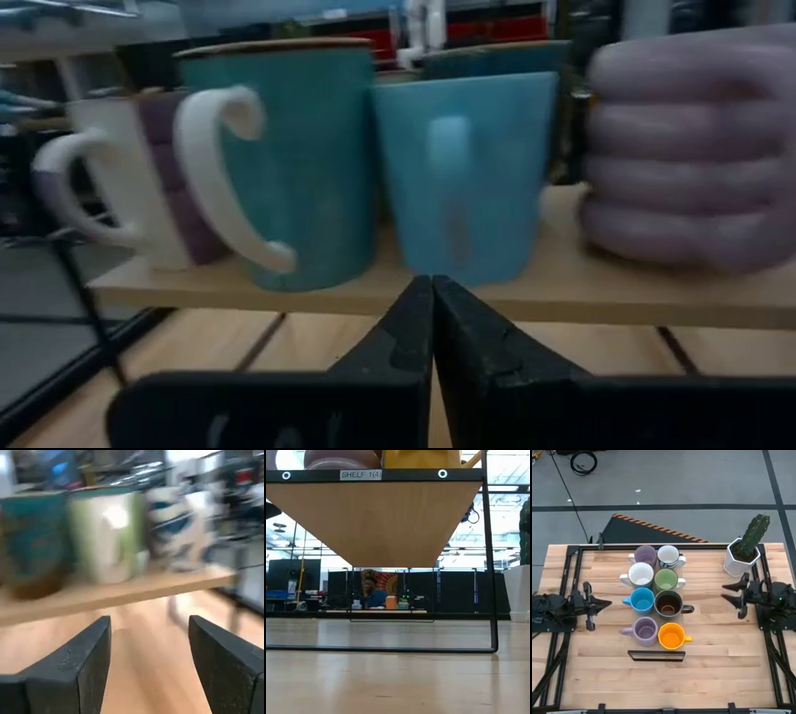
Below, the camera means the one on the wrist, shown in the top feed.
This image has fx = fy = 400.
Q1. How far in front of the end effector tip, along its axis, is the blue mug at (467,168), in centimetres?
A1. 7.2 cm.

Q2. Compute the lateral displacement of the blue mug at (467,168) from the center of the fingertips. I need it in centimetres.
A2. Right 1.7 cm.

